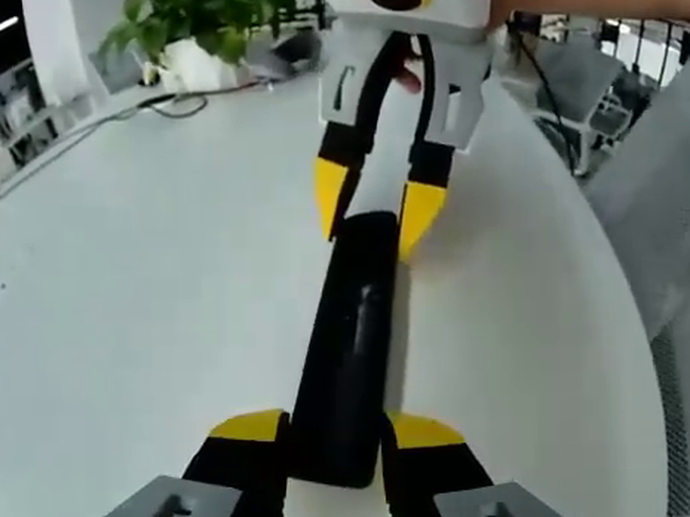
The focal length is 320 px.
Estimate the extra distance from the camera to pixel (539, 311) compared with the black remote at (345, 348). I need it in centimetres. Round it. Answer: 4 cm
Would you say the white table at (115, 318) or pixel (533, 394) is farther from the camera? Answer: the white table at (115, 318)
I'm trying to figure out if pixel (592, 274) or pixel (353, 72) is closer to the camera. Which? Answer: pixel (353, 72)
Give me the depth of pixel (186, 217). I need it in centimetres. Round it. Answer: 24 cm
